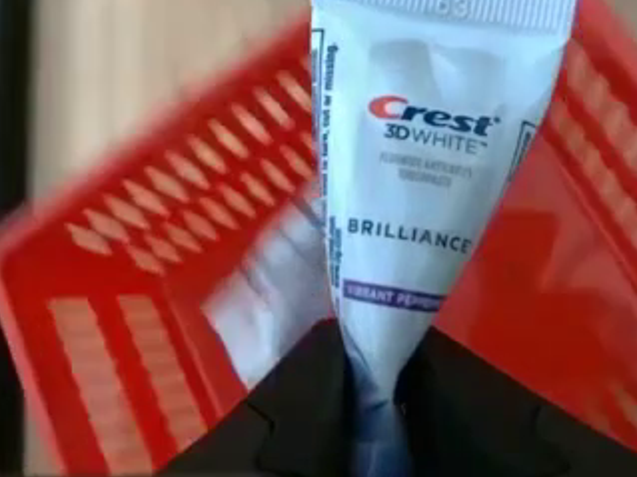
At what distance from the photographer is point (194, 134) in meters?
0.151

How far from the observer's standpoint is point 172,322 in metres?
0.192

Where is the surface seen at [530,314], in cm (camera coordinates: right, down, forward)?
(5.4, 1.9, 16.4)

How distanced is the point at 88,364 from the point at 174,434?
0.031m

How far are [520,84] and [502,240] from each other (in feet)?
0.287

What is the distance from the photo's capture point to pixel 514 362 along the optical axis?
0.164 m

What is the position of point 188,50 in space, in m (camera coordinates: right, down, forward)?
(-0.043, -0.062, 0.215)

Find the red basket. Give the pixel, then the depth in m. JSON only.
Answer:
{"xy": [632, 278], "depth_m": 0.156}

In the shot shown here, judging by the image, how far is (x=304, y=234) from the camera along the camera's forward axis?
163 millimetres

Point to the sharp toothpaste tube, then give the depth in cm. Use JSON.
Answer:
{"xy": [432, 158], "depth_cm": 8.7}

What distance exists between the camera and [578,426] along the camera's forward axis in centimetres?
6.8

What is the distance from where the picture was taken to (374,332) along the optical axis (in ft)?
0.287

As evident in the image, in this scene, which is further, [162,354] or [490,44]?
[162,354]

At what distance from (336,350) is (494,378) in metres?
0.022

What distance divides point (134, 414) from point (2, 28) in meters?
0.153

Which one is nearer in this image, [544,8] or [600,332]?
[544,8]

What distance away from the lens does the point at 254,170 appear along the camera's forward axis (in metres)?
0.169

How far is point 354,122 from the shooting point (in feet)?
0.290

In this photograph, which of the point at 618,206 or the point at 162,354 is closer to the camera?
the point at 618,206
